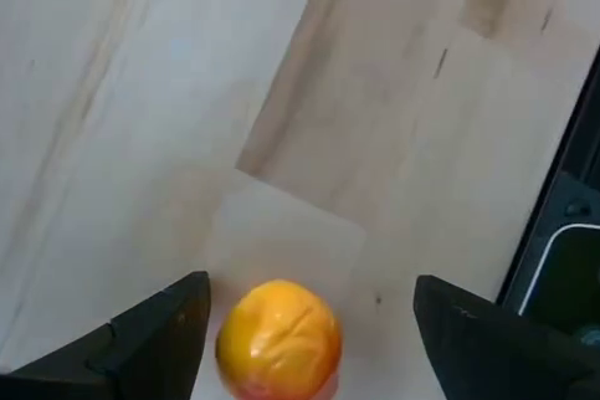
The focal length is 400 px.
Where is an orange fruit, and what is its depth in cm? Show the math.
Position in the image: (280, 345)
Opposite edges: (220, 328), (340, 369)
Apparent size = √((340 - 220)² + (369 - 328)²) = 127 px
Real size ≈ 3.0 cm
Depth = focal length × real size / apparent size = 400 × 3.0 / 127 = 9.4 cm
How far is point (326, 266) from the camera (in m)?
0.114
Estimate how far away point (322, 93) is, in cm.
10.9
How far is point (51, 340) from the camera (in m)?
0.100
